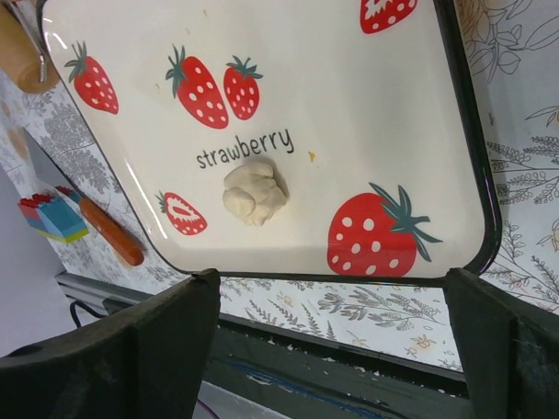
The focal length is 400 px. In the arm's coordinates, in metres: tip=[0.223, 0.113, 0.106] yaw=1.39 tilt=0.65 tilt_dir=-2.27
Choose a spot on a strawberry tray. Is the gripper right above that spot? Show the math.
Strawberry tray: at (315, 87)
Going straight down, the gripper lands at: (433, 176)
Gap right in the image ≈ -0.076 m
Gap up in the image ≈ 0.039 m
Image right, in the arm's axes = (cos(yaw), sin(yaw)) = (cos(1.39), sin(1.39)) = (0.180, 0.984)
Image up, in the arm's axes = (-sin(yaw), cos(yaw)) = (-0.984, 0.180)
Move = gap right * image right + gap up * image up = -0.076 * (0.180, 0.984) + 0.039 * (-0.984, 0.180) = (-0.052, -0.068) m
Goal = tip + move = (0.223, 0.113) + (-0.052, -0.068) = (0.171, 0.045) m
Distance to move = sqrt((-0.052)^2 + (-0.068)^2) = 0.086 m
Lined up (within 0.02 m)? 0.086 >= 0.02, so no
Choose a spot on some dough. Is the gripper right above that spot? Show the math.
Dough: at (254, 197)
Going straight down, the gripper lands at: (433, 176)
Gap right in the image ≈ -0.114 m
Gap up in the image ≈ -0.034 m
Image right, in the arm's axes = (cos(yaw), sin(yaw)) = (cos(1.39), sin(1.39)) = (0.180, 0.984)
Image up, in the arm's axes = (-sin(yaw), cos(yaw)) = (-0.984, 0.180)
Move = gap right * image right + gap up * image up = -0.114 * (0.180, 0.984) + (-0.034) * (-0.984, 0.180) = (0.013, -0.118) m
Goal = tip + move = (0.223, 0.113) + (0.013, -0.118) = (0.236, -0.005) m
Distance to move = sqrt(0.013^2 + (-0.118)^2) = 0.119 m
Lined up (within 0.02 m)? 0.119 >= 0.02, so no
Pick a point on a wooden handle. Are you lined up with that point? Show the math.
Wooden handle: at (120, 241)
Going straight down, the gripper lands at: (433, 176)
Gap right in the image ≈ -0.359 m
Gap up in the image ≈ -0.170 m
Image right, in the arm's axes = (cos(yaw), sin(yaw)) = (cos(1.39), sin(1.39)) = (0.180, 0.984)
Image up, in the arm's axes = (-sin(yaw), cos(yaw)) = (-0.984, 0.180)
Move = gap right * image right + gap up * image up = -0.359 * (0.180, 0.984) + (-0.170) * (-0.984, 0.180) = (0.103, -0.384) m
Goal = tip + move = (0.223, 0.113) + (0.103, -0.384) = (0.326, -0.271) m
Distance to move = sqrt(0.103^2 + (-0.384)^2) = 0.398 m
Lined up (within 0.02 m)? 0.398 >= 0.02, so no
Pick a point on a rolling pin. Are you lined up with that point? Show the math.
Rolling pin: at (5, 50)
Going straight down, the gripper lands at: (433, 176)
Gap right in the image ≈ -0.399 m
Gap up in the image ≈ 0.040 m
Image right, in the arm's axes = (cos(yaw), sin(yaw)) = (cos(1.39), sin(1.39)) = (0.180, 0.984)
Image up, in the arm's axes = (-sin(yaw), cos(yaw)) = (-0.984, 0.180)
Move = gap right * image right + gap up * image up = -0.399 * (0.180, 0.984) + 0.040 * (-0.984, 0.180) = (-0.111, -0.385) m
Goal = tip + move = (0.223, 0.113) + (-0.111, -0.385) = (0.112, -0.272) m
Distance to move = sqrt((-0.111)^2 + (-0.385)^2) = 0.401 m
Lined up (within 0.02 m)? 0.401 >= 0.02, so no
